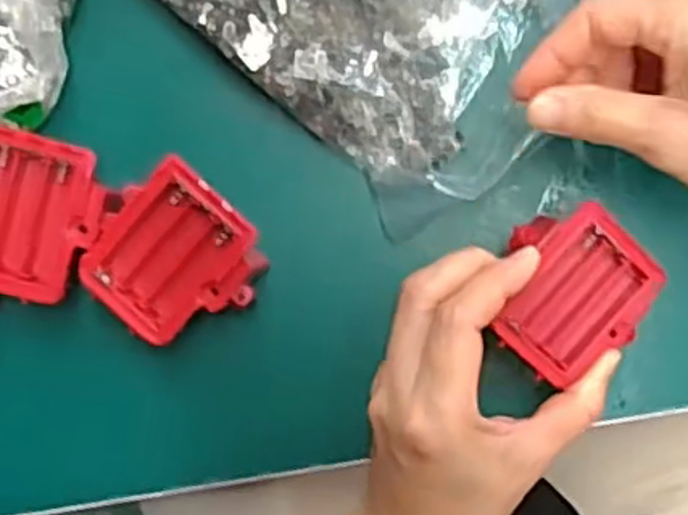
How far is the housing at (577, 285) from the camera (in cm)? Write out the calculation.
Edges: (507, 348), (627, 233)
Physical span ~ 6.8 cm
Span in the image = sqrt((627 - 507)**2 + (348 - 233)**2) = 166 px
Focal length ~ 920 px
Distance = focal length * physical span / span in the image = 920 * 6.8 / 166 = 37.7 cm
